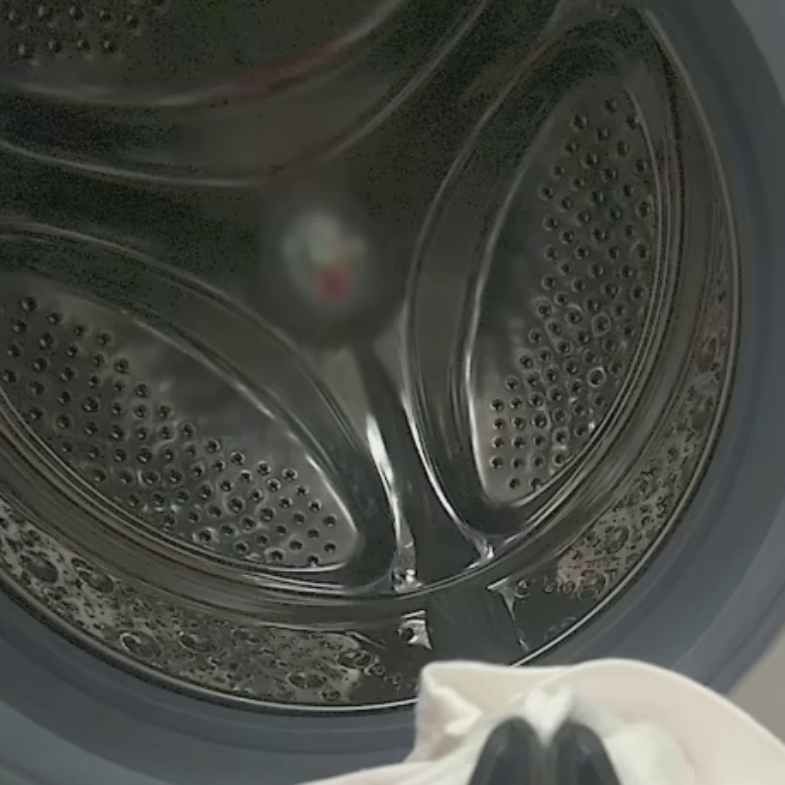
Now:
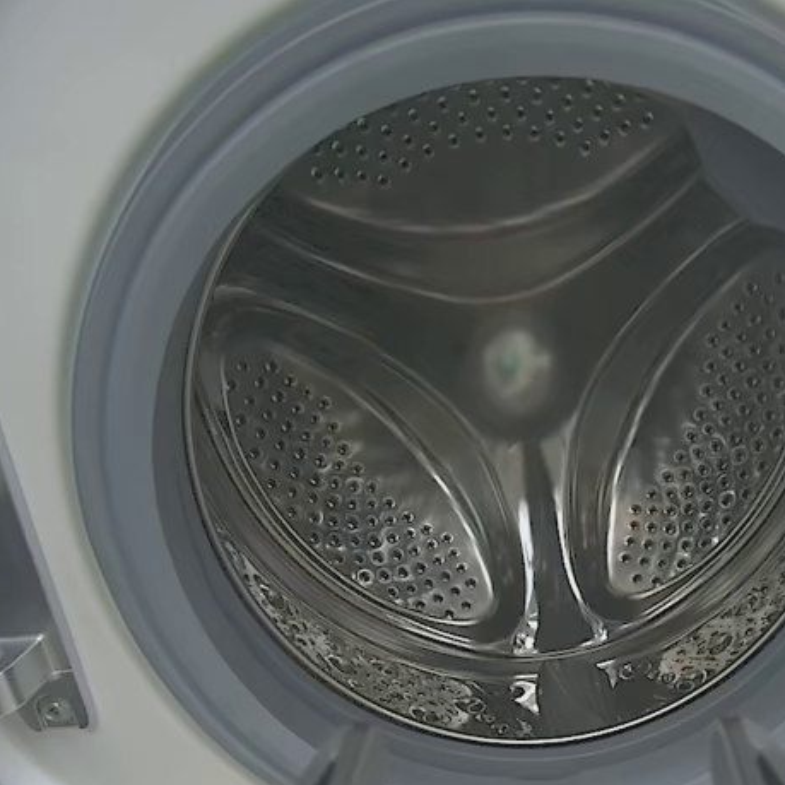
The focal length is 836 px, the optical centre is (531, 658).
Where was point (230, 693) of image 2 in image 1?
[10, 728]
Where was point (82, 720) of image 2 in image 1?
out of view
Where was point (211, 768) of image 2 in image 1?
out of view
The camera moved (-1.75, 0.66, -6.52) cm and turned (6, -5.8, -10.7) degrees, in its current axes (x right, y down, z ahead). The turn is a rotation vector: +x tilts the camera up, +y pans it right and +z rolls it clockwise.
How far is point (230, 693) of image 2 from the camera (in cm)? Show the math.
Same point in image 1: (10, 728)
Lens distortion: too large to triangulate
Depth ≈ 33.1 cm
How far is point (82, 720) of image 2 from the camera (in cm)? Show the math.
Same point in image 1: out of view, so can't triangulate
Depth ≈ 32.9 cm
